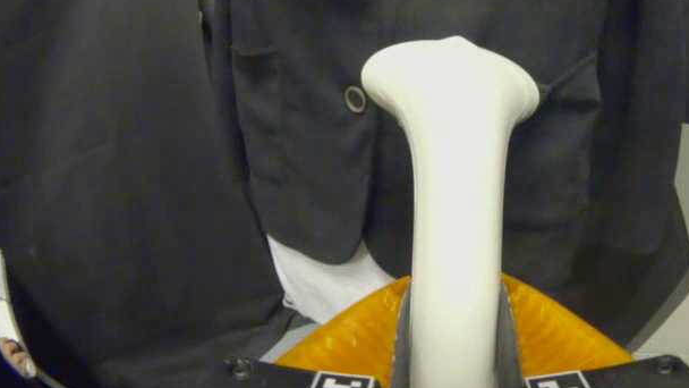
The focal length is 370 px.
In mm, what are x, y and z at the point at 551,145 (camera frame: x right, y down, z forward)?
(153, -39, 239)

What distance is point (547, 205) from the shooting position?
0.258m

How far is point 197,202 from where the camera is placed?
0.996 metres

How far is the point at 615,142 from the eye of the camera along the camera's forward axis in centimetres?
24.0

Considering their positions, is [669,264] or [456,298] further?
[669,264]

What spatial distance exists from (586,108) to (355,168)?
20.0 centimetres

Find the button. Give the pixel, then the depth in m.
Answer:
[355, 98], 0.289 m

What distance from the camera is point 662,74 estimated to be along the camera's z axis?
17.9 centimetres

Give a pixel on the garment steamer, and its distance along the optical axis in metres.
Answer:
[452,199], 0.125 metres

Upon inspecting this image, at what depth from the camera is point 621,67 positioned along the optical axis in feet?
0.684

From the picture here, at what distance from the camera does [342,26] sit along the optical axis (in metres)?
0.274

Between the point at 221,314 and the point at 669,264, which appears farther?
the point at 221,314

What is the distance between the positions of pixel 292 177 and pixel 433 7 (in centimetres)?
22.8

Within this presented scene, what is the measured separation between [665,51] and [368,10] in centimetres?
24.2

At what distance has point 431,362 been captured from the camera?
0.329ft

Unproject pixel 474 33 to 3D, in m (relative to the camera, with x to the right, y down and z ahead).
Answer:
(0.090, -0.134, 0.230)

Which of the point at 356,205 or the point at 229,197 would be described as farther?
the point at 229,197

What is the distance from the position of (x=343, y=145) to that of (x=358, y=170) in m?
0.028

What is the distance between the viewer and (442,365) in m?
0.098
